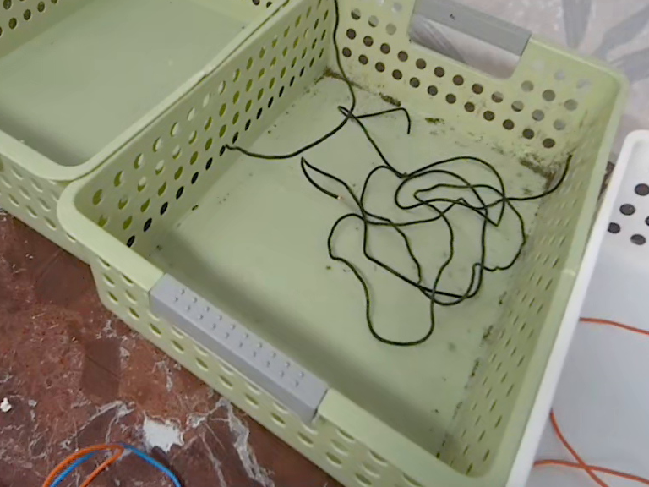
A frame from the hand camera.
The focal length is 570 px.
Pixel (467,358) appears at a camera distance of 0.33 m.
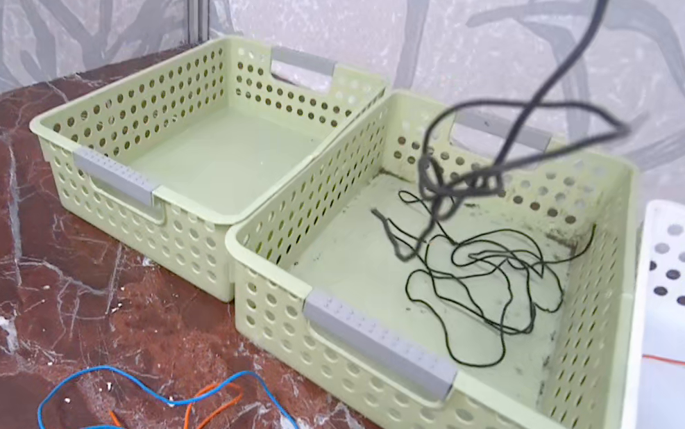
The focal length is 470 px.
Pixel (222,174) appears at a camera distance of 0.47 m.
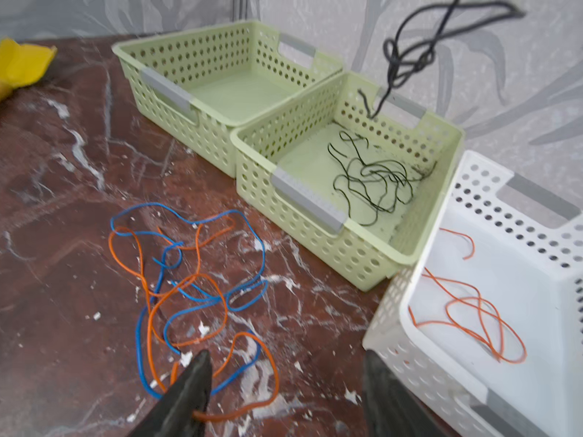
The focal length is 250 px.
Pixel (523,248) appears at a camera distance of 0.35 m.
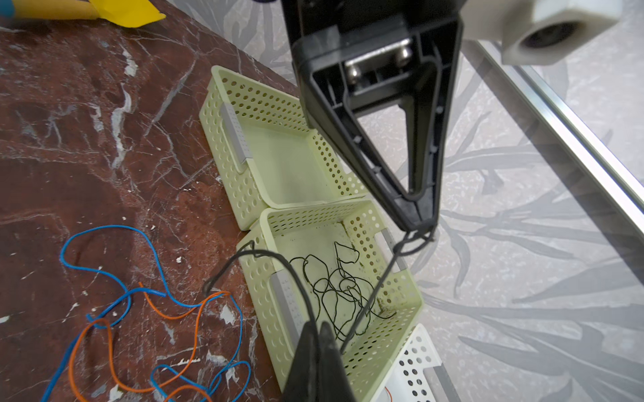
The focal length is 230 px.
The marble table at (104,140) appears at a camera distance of 0.25 m.
